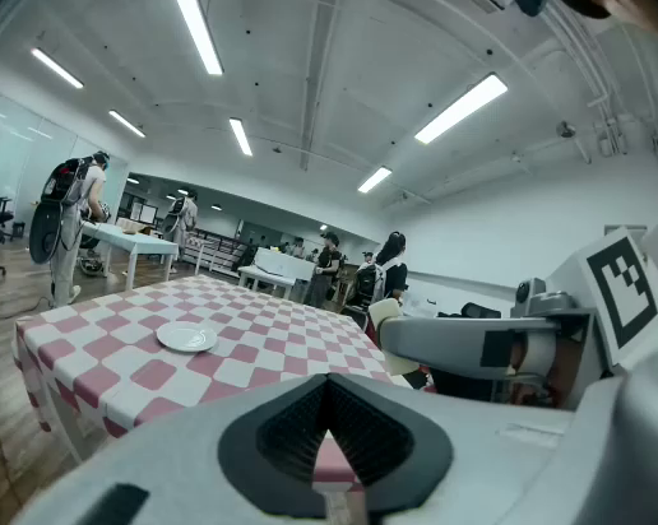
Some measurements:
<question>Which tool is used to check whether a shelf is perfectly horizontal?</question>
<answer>A spirit level</answer>
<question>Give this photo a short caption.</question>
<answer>Gripper view of a busy indoor workspace</answer>
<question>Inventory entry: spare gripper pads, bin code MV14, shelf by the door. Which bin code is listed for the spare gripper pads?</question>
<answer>MV14</answer>
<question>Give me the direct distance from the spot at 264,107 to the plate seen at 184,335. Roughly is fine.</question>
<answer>The distance is about 4.2 meters.</answer>
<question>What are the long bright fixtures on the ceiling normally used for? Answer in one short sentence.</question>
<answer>They are used to light up the room.</answer>
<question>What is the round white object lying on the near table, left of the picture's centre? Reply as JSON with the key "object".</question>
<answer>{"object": "plate"}</answer>
